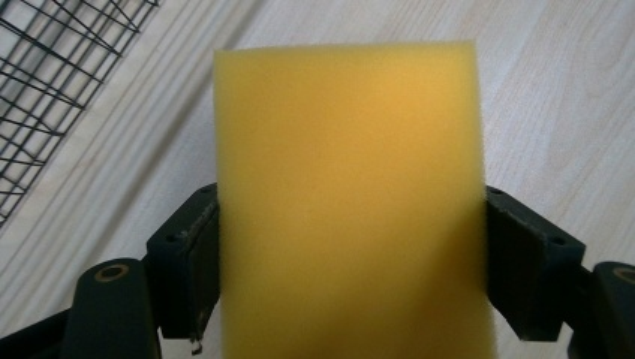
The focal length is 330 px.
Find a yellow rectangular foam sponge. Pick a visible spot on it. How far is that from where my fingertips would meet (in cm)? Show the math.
Where the fingertips would meet: pixel (345, 201), depth ≈ 11.4 cm
Yellow rectangular foam sponge: pixel (351, 198), depth ≈ 7.7 cm
Forward = object depth − fingertip depth = 7.7 − 11.4 = -3.7 cm
Right of the fingertips ≈ -0.2 cm
Down from the fingertips ≈ -0.3 cm
Straight-line distance = √(forward² + right² + down²) = √((-3.7)² + (-0.2)² + (-0.3)²) = 3.7 cm
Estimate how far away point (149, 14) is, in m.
0.138
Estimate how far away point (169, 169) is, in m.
0.134
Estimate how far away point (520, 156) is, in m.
0.140
